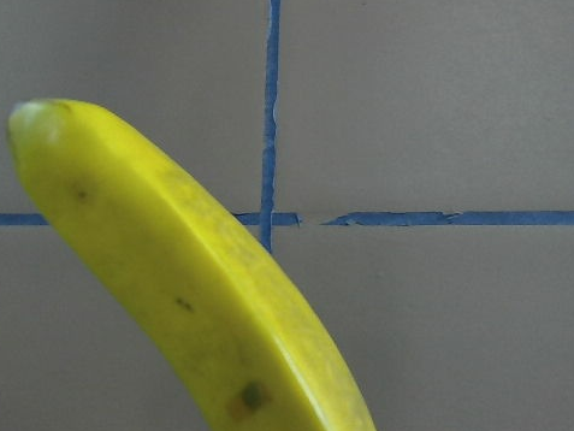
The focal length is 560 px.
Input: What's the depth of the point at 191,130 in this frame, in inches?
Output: 17.3
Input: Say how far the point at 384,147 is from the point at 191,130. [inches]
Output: 5.9
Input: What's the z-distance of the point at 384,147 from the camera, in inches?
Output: 16.3
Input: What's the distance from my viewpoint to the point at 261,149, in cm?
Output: 42.7
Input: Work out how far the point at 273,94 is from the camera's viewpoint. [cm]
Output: 44.1
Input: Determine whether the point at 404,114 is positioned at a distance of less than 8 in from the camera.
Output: nope
